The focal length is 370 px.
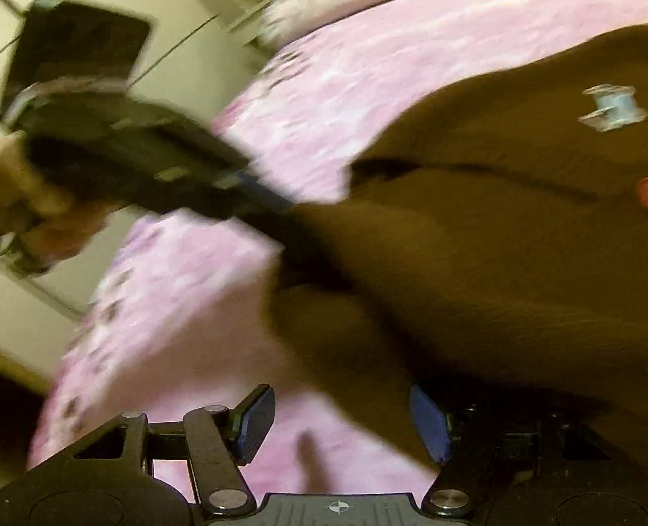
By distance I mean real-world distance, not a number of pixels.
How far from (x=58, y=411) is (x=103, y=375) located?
0.131 metres

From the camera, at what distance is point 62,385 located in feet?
1.196

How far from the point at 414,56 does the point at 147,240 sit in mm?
367

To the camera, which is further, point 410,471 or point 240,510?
point 410,471

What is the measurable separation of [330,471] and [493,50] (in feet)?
1.068

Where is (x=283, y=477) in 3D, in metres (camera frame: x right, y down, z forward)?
(-0.018, 0.090, 0.138)

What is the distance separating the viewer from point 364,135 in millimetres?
273

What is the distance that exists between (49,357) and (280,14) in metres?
1.362

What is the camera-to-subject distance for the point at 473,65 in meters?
0.255

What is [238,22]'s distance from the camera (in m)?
1.666

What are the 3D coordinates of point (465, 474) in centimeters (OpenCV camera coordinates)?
(2.8, 4.0, 6.0)

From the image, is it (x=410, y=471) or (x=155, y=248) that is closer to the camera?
(x=410, y=471)

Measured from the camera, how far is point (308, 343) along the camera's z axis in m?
0.167

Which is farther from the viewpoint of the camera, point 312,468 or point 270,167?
point 270,167

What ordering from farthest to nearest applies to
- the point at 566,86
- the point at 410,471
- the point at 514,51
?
the point at 514,51
the point at 566,86
the point at 410,471

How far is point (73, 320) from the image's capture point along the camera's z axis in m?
1.164

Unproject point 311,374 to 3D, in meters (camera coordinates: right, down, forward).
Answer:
(-0.005, 0.050, 0.161)

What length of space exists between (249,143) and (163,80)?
1.514 m

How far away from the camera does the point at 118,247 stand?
139.1 centimetres

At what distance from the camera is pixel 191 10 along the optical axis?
1.603m

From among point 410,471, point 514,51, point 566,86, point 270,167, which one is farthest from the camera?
point 270,167

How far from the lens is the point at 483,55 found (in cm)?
25.9

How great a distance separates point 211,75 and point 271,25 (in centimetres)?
97.7
